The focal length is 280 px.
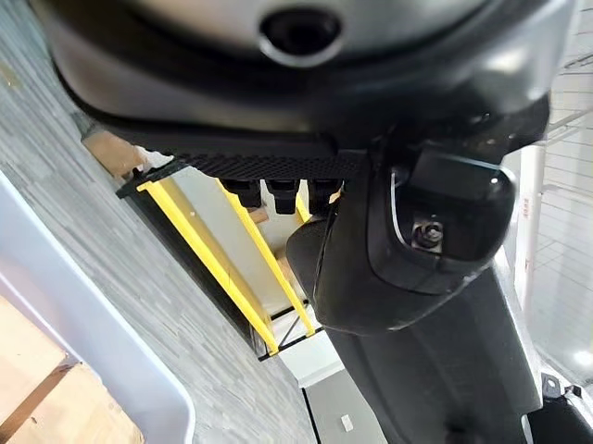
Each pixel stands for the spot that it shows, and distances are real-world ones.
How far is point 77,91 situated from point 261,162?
0.041 metres

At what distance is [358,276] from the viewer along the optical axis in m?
0.096

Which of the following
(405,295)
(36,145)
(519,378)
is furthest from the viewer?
(36,145)

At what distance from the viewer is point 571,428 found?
7.59 inches

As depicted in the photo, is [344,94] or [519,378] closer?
[344,94]

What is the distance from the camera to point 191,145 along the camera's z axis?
6.4cm

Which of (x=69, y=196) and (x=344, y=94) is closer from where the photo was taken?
(x=344, y=94)

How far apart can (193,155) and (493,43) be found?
0.067m

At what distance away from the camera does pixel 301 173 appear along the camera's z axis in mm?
78

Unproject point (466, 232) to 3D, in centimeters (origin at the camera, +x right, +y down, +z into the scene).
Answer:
(4.0, 0.0, 7.1)

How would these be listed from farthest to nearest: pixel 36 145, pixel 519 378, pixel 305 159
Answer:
pixel 36 145, pixel 519 378, pixel 305 159

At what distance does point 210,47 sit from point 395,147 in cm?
4.1

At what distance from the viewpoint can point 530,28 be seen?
47 millimetres

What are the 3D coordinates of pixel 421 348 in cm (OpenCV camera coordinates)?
(6.5, 6.5, 16.0)

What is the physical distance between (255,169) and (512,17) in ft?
0.208

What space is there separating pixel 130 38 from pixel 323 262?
0.091 m

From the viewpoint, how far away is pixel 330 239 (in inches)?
3.94

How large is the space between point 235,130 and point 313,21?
2.5 cm

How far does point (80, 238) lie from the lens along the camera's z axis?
3.498 feet

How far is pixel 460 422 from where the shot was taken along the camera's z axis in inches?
7.38

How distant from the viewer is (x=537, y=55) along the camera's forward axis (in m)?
0.051

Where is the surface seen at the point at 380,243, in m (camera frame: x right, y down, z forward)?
(0.021, 0.003, 0.079)
